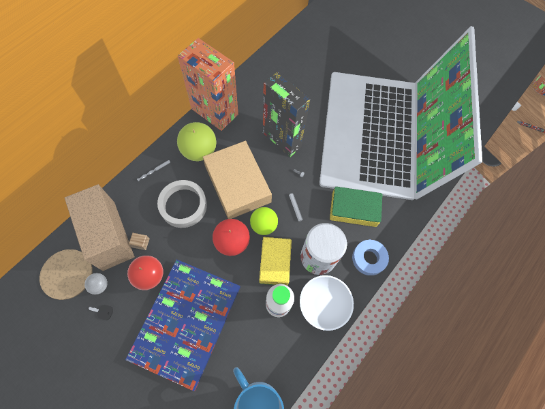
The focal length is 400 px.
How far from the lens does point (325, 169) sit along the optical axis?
0.880m

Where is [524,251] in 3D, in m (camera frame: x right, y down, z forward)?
(0.541, 0.101, 0.858)

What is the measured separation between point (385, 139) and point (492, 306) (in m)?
0.413

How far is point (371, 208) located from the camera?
2.706 feet

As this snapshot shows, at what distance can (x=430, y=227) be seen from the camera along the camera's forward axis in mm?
1722

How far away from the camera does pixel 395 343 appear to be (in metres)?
1.267

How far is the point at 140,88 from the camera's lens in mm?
1134

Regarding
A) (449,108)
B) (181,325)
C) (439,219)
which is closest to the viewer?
(181,325)

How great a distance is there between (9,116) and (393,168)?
2.753ft

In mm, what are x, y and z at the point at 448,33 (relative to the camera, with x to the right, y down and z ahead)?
(464, -452, 1056)

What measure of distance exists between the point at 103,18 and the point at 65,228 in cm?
47.1

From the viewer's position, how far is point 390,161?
35.13 inches

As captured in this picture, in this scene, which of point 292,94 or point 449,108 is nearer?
point 292,94

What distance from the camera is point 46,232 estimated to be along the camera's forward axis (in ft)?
3.962

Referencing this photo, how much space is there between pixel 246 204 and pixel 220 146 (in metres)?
0.176

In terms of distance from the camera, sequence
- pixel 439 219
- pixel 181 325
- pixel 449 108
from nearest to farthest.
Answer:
pixel 181 325 → pixel 449 108 → pixel 439 219

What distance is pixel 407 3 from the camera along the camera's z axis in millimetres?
1091

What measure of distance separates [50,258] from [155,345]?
0.282 meters

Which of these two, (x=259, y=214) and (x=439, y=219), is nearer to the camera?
(x=259, y=214)

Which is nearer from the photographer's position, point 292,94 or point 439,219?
point 292,94

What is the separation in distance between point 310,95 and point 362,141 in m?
0.174

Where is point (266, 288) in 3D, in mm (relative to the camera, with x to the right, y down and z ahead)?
(-11, 165, 792)

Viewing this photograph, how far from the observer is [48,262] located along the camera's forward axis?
79.3cm
